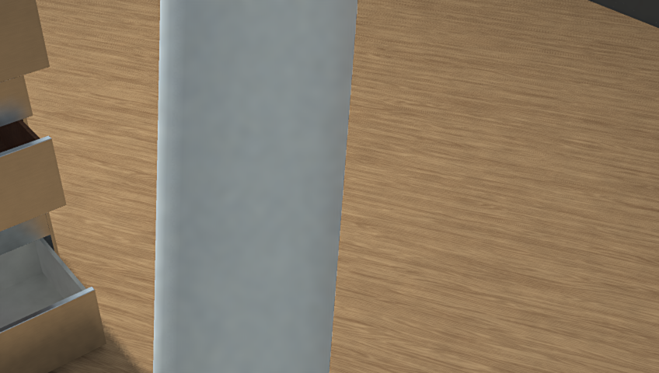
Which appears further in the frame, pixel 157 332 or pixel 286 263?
pixel 157 332

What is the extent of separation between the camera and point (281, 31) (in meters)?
0.229

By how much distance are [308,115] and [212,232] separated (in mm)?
41

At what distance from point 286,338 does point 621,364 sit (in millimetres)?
1612

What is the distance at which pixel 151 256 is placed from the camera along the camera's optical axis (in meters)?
2.010

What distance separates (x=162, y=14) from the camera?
9.66 inches

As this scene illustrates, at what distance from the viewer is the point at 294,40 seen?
0.754 ft

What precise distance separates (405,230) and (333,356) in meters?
0.427

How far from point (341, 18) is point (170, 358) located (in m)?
0.109

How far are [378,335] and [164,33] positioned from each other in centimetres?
160.1

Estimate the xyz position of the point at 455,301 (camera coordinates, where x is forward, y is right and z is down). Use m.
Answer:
(1.883, 0.261, 0.239)

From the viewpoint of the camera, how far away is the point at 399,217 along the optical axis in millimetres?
2117

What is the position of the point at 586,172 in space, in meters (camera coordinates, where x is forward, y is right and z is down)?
(2.260, 0.642, -0.034)

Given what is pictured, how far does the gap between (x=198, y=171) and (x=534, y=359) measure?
1.602 metres

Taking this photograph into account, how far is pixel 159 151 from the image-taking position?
0.840ft

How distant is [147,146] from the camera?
2.381 metres

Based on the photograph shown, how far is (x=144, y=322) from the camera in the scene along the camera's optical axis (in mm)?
1839

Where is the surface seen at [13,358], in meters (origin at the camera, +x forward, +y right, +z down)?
(1.651, -0.577, 0.314)

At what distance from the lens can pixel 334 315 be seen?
1850mm

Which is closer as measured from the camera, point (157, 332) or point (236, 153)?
point (236, 153)
